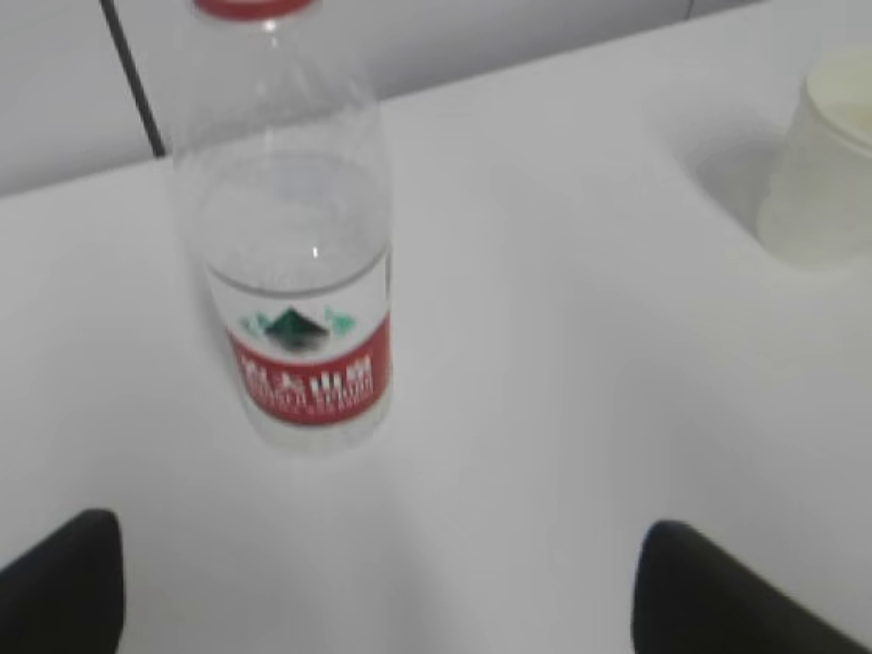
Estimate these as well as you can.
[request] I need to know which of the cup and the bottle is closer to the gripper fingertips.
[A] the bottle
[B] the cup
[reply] A
